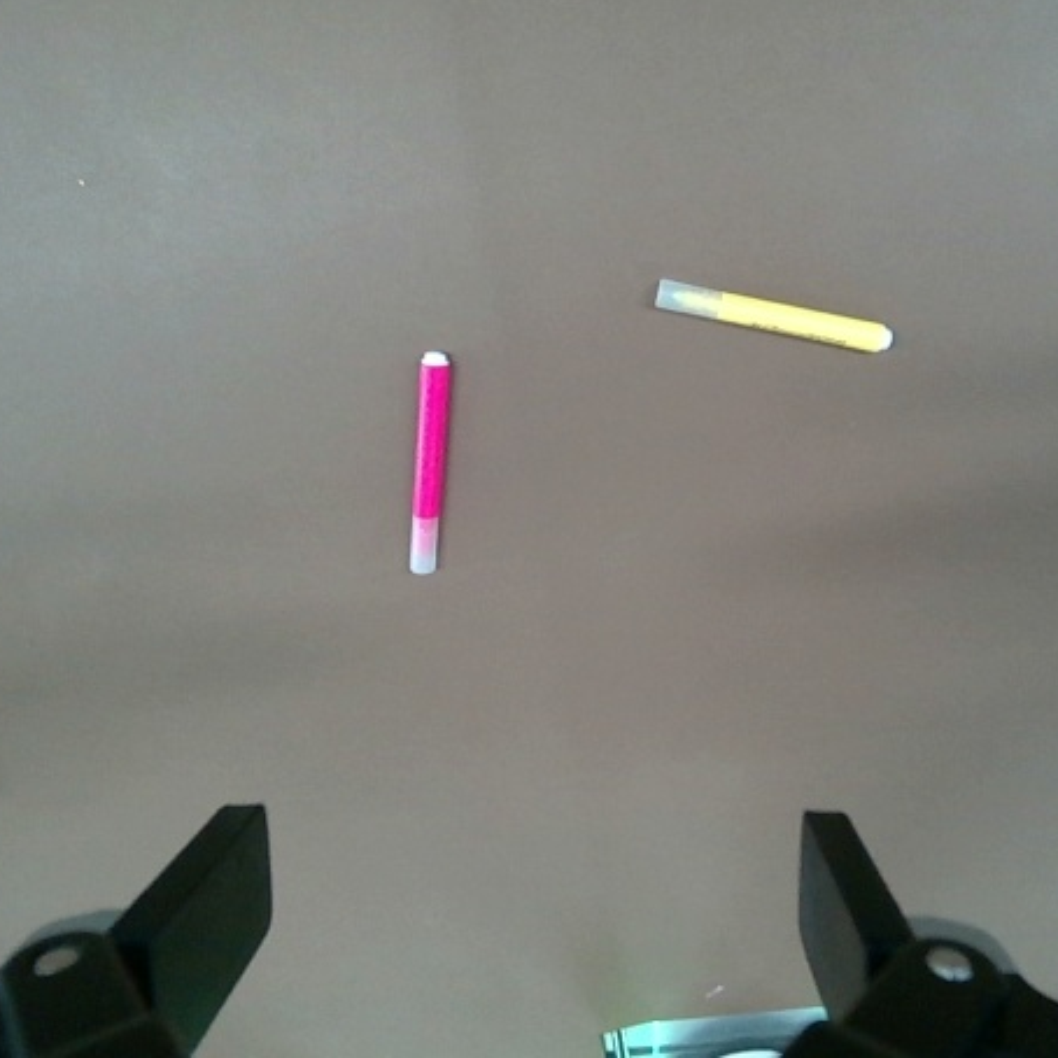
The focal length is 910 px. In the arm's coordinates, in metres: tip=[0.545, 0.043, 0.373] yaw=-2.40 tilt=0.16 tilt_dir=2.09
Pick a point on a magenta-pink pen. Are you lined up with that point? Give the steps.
Magenta-pink pen: at (429, 453)
Going straight down, the gripper lands at: (601, 432)
Error right in the picture ~ -0.101 m
Error up in the picture ~ -0.011 m
Picture right, in the arm's axes = (cos(yaw), sin(yaw)) = (cos(-2.40), sin(-2.40)) = (-0.737, -0.675)
Picture up, in the arm's axes = (-sin(yaw), cos(yaw)) = (0.675, -0.737)
Move = error right * picture right + error up * picture up = -0.101 * (-0.737, -0.675) + (-0.011) * (0.675, -0.737) = (0.067, 0.076) m
Goal = tip + move = (0.545, 0.043) + (0.067, 0.076) = (0.612, 0.119) m
Length of the move = sqrt(0.067**2 + 0.076**2) = 0.101 m
Lined up (within 0.02 m)? 0.101 >= 0.02, so no
